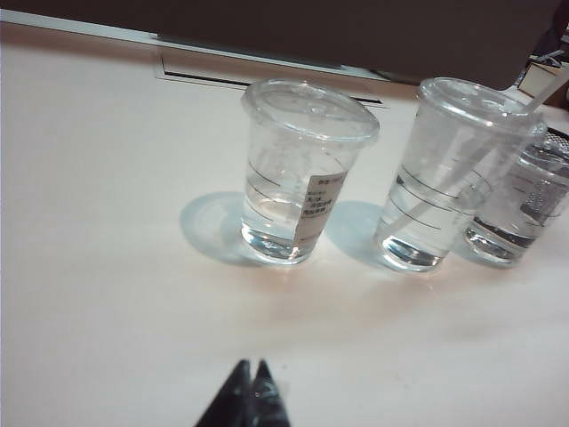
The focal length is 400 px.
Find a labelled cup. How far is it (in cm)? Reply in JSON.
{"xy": [308, 132], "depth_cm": 24.9}
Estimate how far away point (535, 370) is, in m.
0.30
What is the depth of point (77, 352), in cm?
22.8
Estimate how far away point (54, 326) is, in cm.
23.8
